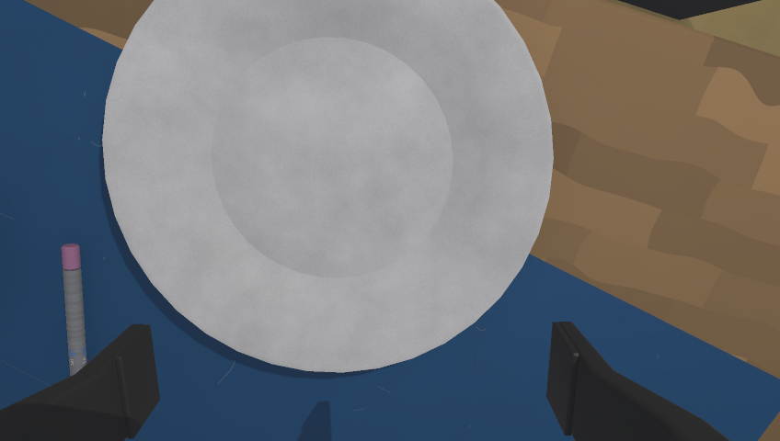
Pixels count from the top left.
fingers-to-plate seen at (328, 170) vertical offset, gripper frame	0.021 meters up
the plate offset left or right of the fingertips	0.024 meters left
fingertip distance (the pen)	0.252 meters
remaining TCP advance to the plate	0.174 meters
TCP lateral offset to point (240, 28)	0.068 meters left
